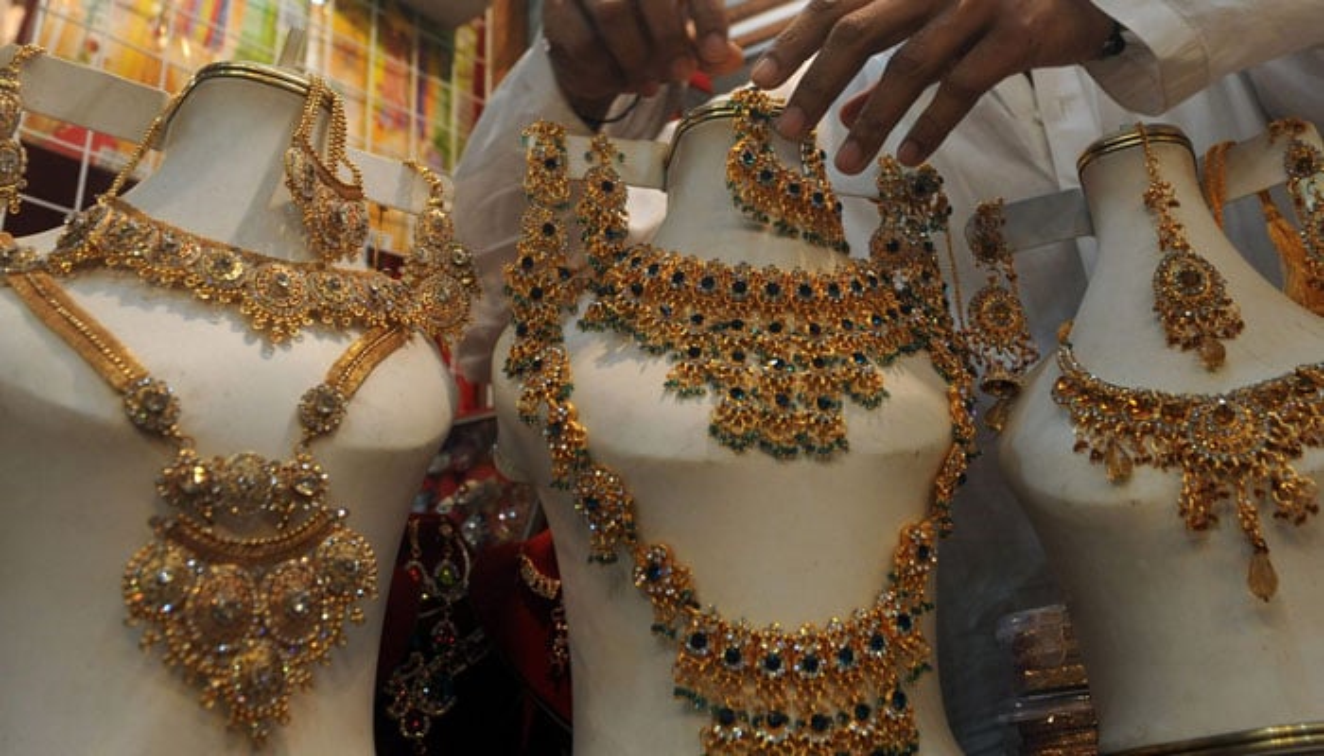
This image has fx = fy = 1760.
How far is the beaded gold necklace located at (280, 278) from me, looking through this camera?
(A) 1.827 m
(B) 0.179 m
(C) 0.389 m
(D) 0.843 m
D

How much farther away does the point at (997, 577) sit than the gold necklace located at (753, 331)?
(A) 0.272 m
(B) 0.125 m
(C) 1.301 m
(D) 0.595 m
A

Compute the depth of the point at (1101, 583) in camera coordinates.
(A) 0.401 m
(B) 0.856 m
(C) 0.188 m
B

